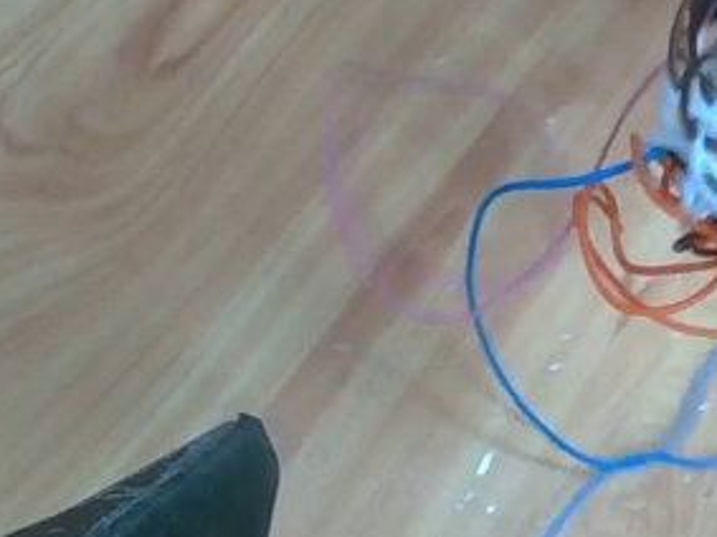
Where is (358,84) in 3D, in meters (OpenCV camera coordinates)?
(0.002, -0.056, 0.347)

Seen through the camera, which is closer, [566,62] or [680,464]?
[680,464]

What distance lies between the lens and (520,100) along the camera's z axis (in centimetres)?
35.9

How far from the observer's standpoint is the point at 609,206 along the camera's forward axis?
35.6 cm

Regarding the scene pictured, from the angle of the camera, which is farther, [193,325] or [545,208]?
[545,208]

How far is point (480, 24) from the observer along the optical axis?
0.363 m

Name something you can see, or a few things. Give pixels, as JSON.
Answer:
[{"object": "blue wire", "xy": [599, 464]}]

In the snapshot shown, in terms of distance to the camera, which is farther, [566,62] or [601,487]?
[566,62]

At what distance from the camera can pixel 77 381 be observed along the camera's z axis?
30.4 cm

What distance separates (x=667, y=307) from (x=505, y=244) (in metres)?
0.059

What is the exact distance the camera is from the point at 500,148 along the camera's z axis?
13.86 inches

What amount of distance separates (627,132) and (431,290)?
9.2 centimetres

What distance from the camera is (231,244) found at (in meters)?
0.324

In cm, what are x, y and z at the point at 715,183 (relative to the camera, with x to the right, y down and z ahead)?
(7.1, -1.7, 21.1)

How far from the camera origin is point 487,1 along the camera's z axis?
14.40 inches

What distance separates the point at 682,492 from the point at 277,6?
0.644 feet

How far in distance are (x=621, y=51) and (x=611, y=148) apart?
0.122 feet

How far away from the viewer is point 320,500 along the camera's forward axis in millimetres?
310
